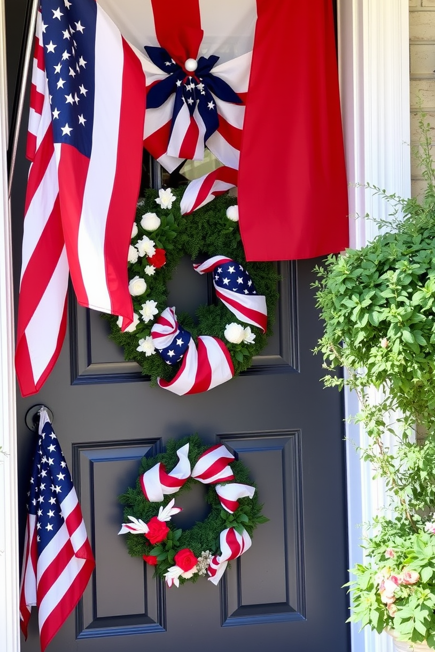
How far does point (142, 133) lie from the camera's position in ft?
7.80

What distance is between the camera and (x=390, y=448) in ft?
8.43

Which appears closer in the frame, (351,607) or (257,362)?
(351,607)

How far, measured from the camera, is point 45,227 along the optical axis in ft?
7.84

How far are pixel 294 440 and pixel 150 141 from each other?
1.10 metres

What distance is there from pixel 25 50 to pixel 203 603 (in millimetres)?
1818

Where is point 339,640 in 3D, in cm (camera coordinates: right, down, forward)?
(41, 107, 281)

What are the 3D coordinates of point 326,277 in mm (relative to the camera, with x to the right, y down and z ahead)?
(371, -166, 2847)

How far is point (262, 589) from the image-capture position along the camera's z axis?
2778 millimetres

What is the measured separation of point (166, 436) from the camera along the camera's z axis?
8.99 feet

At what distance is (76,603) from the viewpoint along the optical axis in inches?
102

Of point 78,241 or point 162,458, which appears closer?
point 78,241

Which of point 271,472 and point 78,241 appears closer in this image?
point 78,241

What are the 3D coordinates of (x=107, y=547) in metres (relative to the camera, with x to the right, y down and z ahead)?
(-0.36, 0.72, 2.70)

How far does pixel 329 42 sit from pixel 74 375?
134 centimetres

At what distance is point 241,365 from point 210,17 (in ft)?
3.65

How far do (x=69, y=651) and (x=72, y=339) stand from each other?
1.01 meters

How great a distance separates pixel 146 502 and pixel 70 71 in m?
1.33

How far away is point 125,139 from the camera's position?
237 cm

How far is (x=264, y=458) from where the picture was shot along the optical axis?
2.79 m

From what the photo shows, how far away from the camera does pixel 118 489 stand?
2.71m
